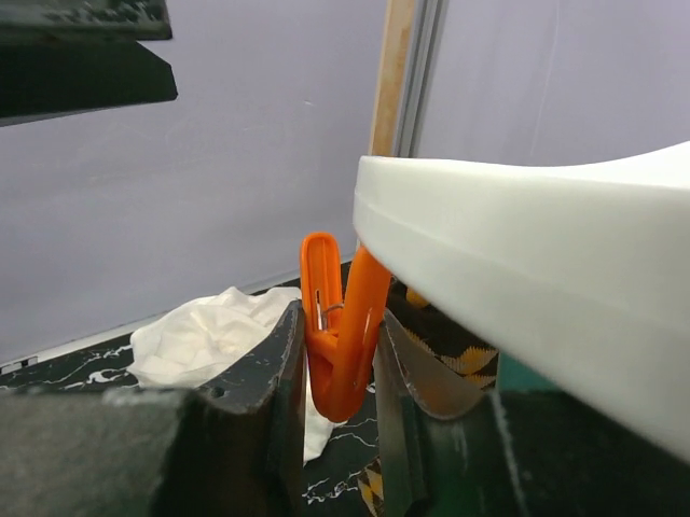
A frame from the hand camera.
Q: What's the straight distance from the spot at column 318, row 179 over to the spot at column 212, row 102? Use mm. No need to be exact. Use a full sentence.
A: The distance of the spot at column 318, row 179 from the spot at column 212, row 102 is about 212 mm.
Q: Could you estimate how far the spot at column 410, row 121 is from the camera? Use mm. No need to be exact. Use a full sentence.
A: The spot at column 410, row 121 lies at roughly 711 mm from the camera.
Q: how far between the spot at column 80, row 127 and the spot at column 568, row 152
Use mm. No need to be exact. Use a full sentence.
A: The 3D distance between the spot at column 80, row 127 and the spot at column 568, row 152 comes to 583 mm.
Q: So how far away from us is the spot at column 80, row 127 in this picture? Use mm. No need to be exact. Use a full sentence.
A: The camera is separated from the spot at column 80, row 127 by 485 mm.
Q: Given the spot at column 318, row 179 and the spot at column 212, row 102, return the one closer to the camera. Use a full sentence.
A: Comparing how far the spot at column 318, row 179 and the spot at column 212, row 102 are from the camera, the nearer is the spot at column 212, row 102.
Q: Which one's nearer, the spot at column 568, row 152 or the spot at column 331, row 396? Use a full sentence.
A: In the comparison between the spot at column 568, row 152 and the spot at column 331, row 396, the closer to the camera is the spot at column 331, row 396.
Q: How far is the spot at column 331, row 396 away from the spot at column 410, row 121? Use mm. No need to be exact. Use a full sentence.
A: The straight-line distance between the spot at column 331, row 396 and the spot at column 410, row 121 is 660 mm.
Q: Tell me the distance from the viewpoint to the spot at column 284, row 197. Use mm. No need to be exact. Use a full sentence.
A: From the lens, the spot at column 284, row 197 is about 688 mm away.
